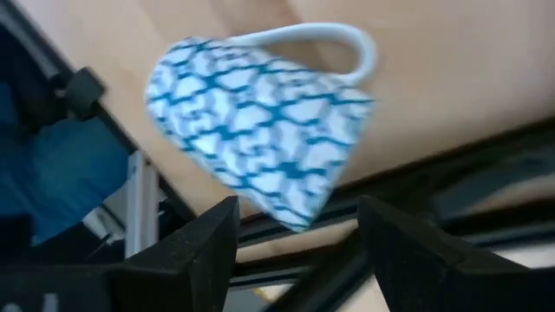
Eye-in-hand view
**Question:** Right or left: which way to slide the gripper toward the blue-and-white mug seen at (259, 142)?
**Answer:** Left

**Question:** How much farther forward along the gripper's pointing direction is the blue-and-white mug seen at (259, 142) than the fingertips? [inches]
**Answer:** 1.1 inches

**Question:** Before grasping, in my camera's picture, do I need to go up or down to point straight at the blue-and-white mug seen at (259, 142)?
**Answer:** Up

